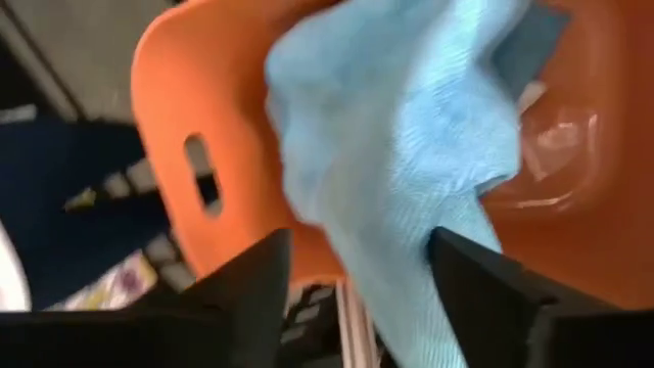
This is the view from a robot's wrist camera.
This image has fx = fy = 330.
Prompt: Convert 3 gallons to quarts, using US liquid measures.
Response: Three US gallons equal 12 US quarts.

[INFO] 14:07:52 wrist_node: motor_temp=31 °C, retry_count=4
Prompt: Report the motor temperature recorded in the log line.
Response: 31 °C

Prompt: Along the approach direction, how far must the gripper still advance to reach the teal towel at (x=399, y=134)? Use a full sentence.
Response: The along-axis distance from the fingertips to the teal towel at (x=399, y=134) works out to 0.7cm.

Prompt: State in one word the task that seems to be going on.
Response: Grasping

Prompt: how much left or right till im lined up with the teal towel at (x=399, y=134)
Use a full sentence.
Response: The lateral shift required before the jaws line up with the teal towel at (x=399, y=134) is 1.0cm to the right.

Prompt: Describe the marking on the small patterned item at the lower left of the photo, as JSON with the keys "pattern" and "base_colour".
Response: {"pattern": "multicoloured blotches", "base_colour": "pale"}

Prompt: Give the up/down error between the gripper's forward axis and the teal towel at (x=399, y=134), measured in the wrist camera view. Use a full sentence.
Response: In the tool frame, the teal towel at (x=399, y=134)'s up/down displacement from the approach line is 3.4cm up.

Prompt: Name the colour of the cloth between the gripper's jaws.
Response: Light blue

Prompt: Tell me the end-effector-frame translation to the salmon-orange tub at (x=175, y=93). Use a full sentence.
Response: The hand-frame displacement from the fingertips to the salmon-orange tub at (x=175, y=93) is 10.5cm to the left, 3.8cm up and 10.9cm forward.

